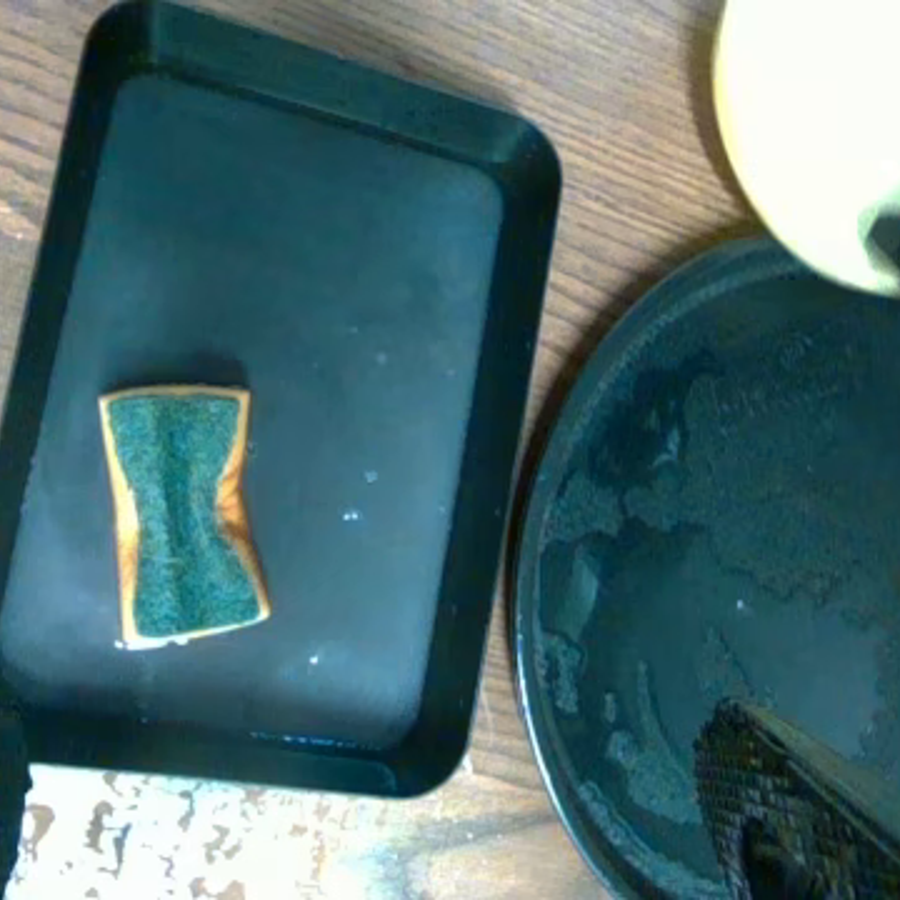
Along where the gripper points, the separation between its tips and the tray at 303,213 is 276 millimetres.
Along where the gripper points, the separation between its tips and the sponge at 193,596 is 170 millimetres.
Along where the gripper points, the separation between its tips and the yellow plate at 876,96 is 364 millimetres.
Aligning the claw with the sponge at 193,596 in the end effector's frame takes 61 millimetres left and 104 millimetres down.
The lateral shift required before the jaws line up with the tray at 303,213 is 25 millimetres left.
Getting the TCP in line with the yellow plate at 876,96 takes 253 millimetres right and 55 millimetres up.
